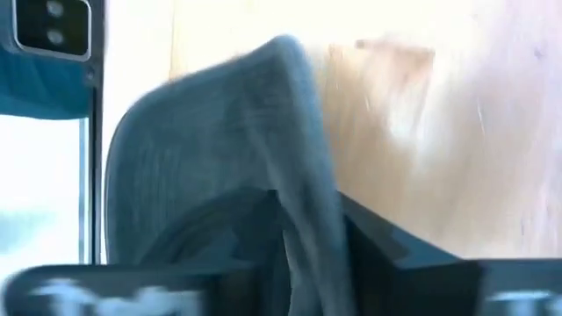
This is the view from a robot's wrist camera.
how far away is the dark hat near column 294, row 150 from the camera in this shot
Use a full sentence.
The camera's distance to the dark hat near column 294, row 150 comes out to 0.136 m.

Is point column 144, row 41 out past 0.1 m from the camera?
Yes.

depth from camera for point column 169, row 44
Use a full sentence.
In this image, the depth of point column 169, row 44 is roughly 0.185 m.

